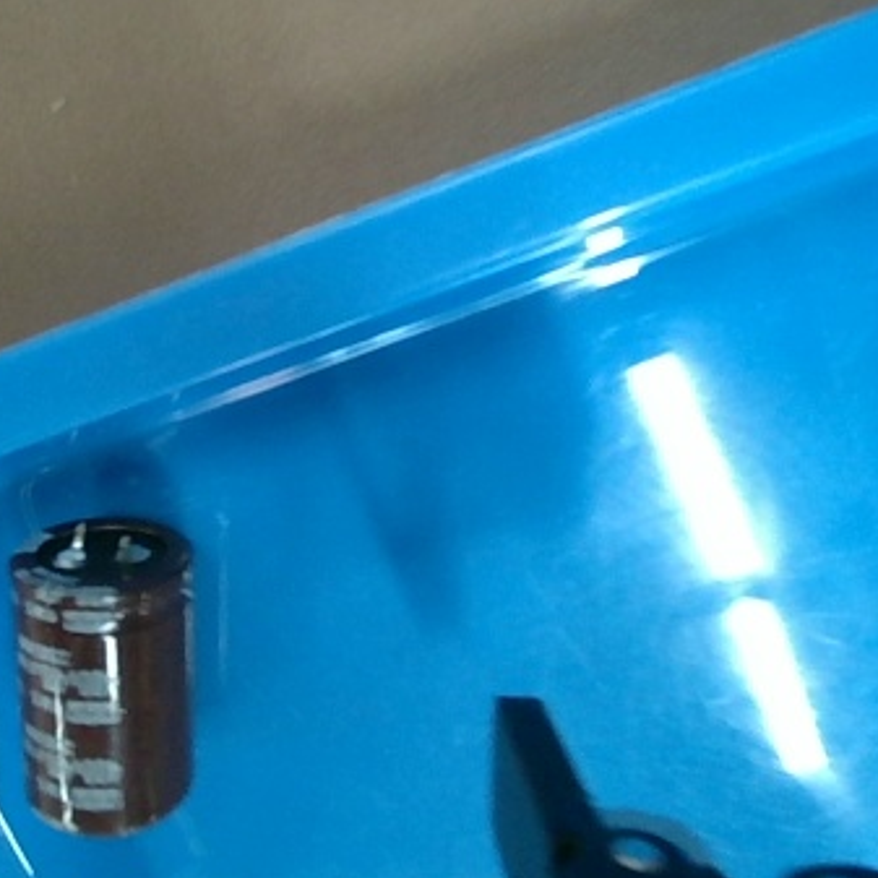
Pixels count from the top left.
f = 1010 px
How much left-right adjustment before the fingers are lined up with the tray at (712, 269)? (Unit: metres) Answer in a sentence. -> To line the gripper up with the tray at (712, 269), it needs to move 0.073 metres to the right.
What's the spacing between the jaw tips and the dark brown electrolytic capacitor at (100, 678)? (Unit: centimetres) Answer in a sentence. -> The separation between the fingertips and the dark brown electrolytic capacitor at (100, 678) measures 3.2 centimetres.
